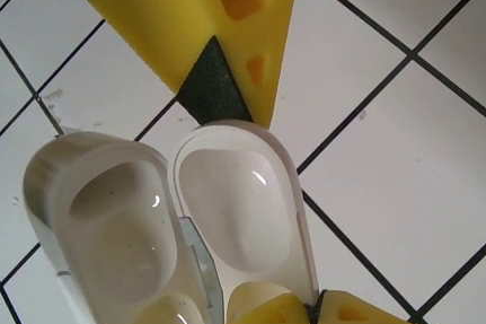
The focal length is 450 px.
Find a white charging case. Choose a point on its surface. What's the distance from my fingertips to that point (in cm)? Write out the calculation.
Where the fingertips would meet: pixel (315, 320), depth ≈ 9.3 cm
White charging case: pixel (106, 218), depth ≈ 7.6 cm
Ahead = object depth − fingertip depth = 7.6 − 9.3 = -1.7 cm
Right of the fingertips ≈ -3.6 cm
Down from the fingertips ≈ -2.4 cm
Distance = √(ahead² + right² + down²) = √((-1.7)² + (-3.6)² + (-2.4)²) = 4.6 cm
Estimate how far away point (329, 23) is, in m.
0.274
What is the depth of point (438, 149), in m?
0.236
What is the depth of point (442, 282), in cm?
22.1
